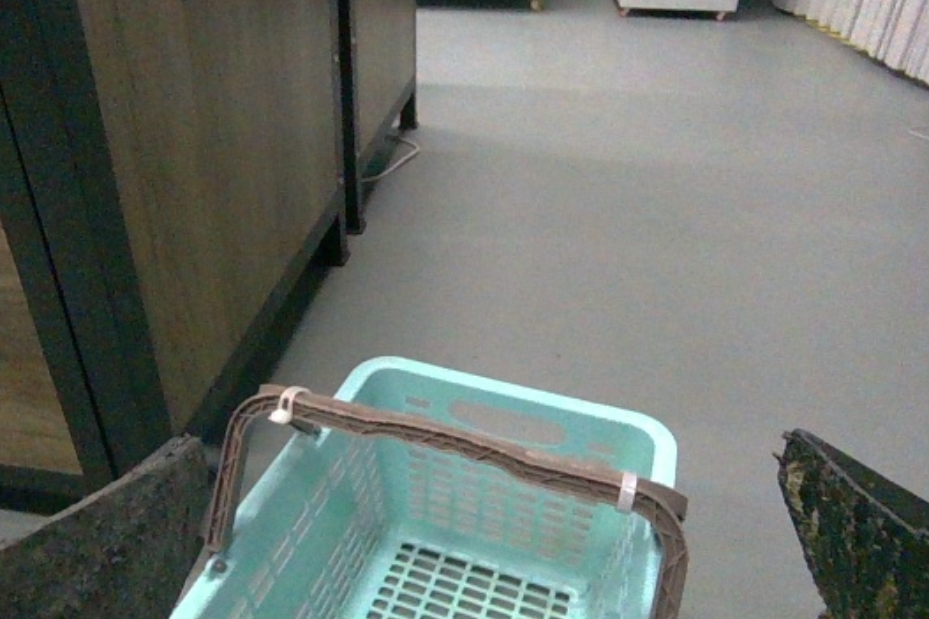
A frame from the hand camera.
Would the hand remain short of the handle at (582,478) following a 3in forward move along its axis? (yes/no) yes
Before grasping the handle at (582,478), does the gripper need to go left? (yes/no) no
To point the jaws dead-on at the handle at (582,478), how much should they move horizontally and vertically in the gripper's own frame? right by 3.1in and down by 7.6in
